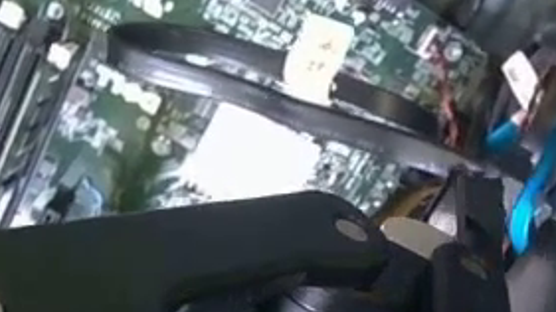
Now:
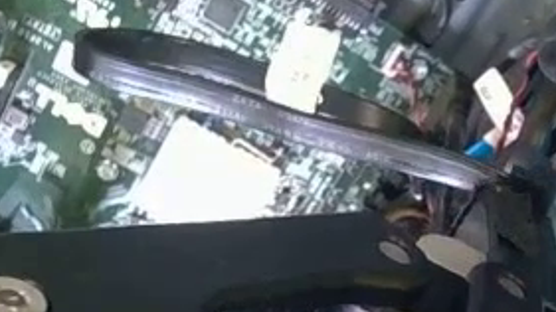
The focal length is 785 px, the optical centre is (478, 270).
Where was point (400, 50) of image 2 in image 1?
[435, 33]
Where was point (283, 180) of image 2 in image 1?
[324, 157]
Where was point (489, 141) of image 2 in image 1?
[516, 121]
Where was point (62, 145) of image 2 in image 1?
[120, 121]
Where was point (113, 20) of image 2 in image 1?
[167, 5]
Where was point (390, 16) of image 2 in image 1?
out of view
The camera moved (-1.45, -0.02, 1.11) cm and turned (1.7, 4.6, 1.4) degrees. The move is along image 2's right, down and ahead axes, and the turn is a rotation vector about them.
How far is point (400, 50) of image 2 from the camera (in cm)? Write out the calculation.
In image 1: (435, 33)
Lens distortion: small
Without the rotation = (435, 33) rotated by (-1.7, -4.6, -1.4) degrees = (366, 58)
Shift in x = 366 - 400 = -34 px
Pixels from centre = 366 - 478 = -112 px
Depth = (focal length * move right - pixels from centre * move ahead) / shift = (785 * (-1.45) - (-112) * 1.11) / (-34) = (-1138.25 - (-124.32)) / (-34) = -1013.93 / (-34) = 29.8 cm
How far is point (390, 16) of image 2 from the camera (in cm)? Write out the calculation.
In image 1: out of view, so can't triangulate
Estimated depth: about 29.8 cm
